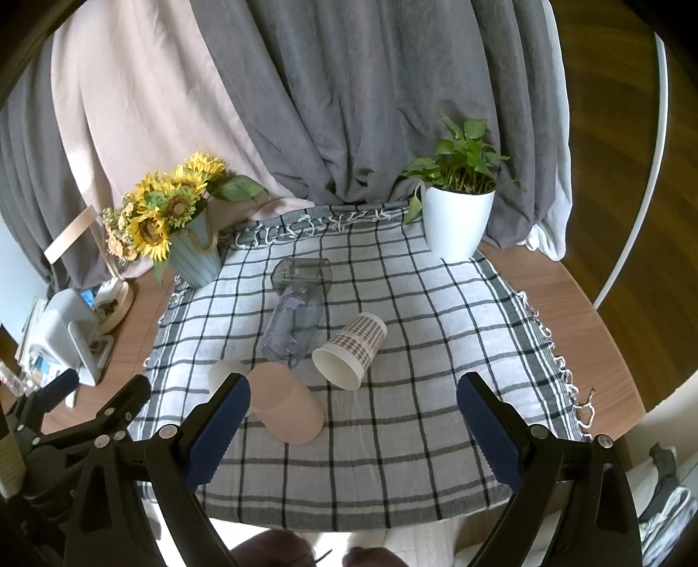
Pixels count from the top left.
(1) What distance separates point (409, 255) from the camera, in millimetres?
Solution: 532 mm.
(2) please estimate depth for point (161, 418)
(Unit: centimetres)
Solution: 32.7 cm.
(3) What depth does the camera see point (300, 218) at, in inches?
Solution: 24.4 in.
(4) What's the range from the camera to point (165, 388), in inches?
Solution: 14.4 in.
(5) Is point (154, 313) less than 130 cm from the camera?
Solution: Yes.
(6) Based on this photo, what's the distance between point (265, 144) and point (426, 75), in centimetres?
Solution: 39.2 cm.
